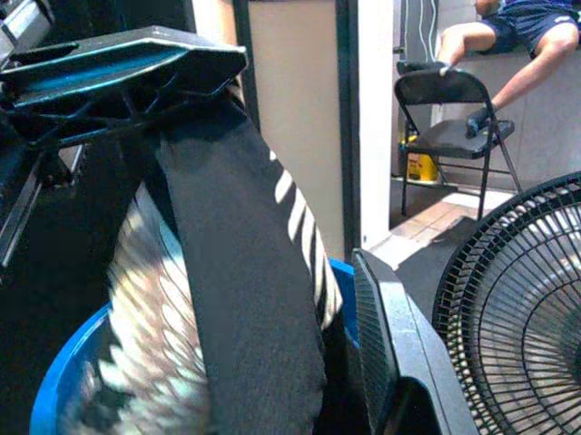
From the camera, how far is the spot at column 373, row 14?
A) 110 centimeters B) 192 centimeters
A

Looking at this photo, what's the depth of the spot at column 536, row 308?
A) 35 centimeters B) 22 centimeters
A

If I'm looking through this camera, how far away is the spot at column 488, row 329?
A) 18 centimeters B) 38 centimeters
B

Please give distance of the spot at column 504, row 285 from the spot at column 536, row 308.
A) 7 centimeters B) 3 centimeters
B

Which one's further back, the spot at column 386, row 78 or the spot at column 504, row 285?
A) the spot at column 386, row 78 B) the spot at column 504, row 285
A

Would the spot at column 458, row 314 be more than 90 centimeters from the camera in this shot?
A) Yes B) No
B

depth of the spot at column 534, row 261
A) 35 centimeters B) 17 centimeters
A

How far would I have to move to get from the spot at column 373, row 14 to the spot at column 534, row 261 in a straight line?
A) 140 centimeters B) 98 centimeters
B

